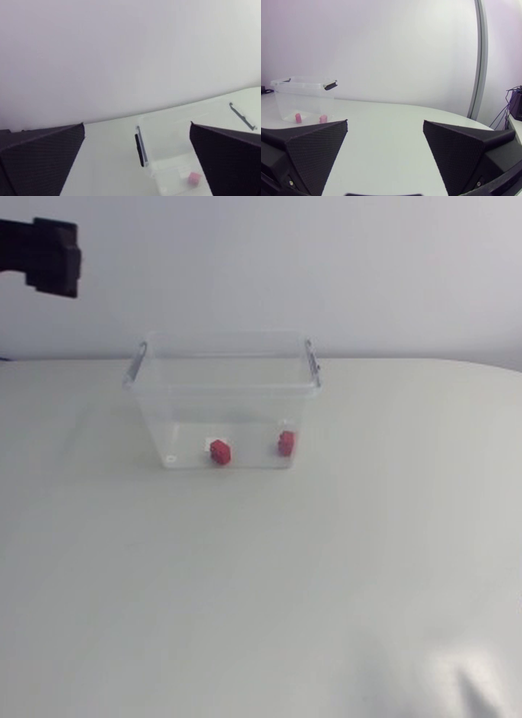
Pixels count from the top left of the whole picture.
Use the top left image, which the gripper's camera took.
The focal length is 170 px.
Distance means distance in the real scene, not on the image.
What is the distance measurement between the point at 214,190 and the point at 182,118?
2.008 feet

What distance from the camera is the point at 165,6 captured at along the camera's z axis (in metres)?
0.516

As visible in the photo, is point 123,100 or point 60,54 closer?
point 60,54

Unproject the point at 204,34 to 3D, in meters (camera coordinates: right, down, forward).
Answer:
(0.294, -0.249, 0.586)

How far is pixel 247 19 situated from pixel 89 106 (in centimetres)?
81.1

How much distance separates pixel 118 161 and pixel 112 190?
0.364ft

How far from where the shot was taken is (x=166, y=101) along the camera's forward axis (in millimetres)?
726

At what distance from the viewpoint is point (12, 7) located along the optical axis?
434mm

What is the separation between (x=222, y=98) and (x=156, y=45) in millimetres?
422

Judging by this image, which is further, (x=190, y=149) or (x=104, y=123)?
(x=104, y=123)

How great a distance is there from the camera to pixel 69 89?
0.639m

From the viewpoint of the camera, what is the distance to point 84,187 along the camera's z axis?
45.3 centimetres

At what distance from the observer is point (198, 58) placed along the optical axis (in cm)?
63.7

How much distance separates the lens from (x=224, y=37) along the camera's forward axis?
23.60 inches

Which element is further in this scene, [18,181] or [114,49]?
[114,49]

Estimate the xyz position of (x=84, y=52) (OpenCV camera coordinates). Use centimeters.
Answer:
(-16.6, -15.9, 57.0)

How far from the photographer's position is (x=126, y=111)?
2.386 feet
